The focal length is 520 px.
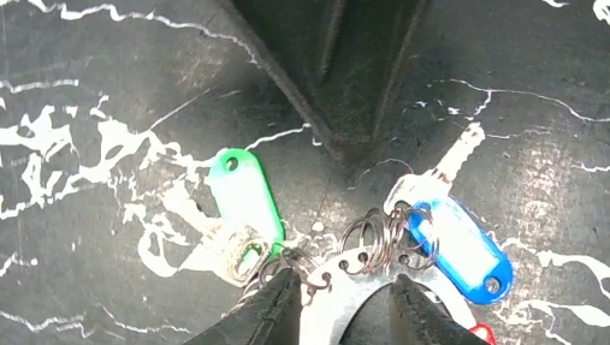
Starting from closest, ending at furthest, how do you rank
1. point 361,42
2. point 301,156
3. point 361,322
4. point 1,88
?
point 361,42 → point 361,322 → point 301,156 → point 1,88

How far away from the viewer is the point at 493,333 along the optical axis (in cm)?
18.6

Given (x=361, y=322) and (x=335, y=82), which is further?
(x=361, y=322)

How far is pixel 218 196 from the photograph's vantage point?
21.7 cm

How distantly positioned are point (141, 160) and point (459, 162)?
0.436ft

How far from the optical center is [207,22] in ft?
0.793

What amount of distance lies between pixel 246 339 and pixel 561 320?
144 millimetres

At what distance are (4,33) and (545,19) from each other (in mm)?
243

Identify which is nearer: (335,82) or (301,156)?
(335,82)

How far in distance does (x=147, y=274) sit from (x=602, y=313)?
7.02 inches

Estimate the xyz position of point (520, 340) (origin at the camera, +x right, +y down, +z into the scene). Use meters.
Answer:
(0.081, 0.063, 0.184)

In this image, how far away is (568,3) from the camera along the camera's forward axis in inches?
8.56

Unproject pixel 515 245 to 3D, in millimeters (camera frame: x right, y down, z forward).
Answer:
(82, 28, 194)

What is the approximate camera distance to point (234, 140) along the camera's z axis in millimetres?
224

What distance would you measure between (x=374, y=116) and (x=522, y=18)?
0.332 feet

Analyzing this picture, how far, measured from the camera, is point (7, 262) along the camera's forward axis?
0.225 metres

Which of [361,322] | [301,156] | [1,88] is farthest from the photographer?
[1,88]

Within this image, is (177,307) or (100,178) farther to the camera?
(100,178)

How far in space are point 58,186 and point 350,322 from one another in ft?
0.450

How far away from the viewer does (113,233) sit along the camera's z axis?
8.72 inches

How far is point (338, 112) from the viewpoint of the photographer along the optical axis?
162 millimetres

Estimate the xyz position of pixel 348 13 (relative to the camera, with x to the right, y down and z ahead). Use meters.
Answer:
(0.012, -0.044, 0.147)

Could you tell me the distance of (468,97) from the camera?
0.213 metres
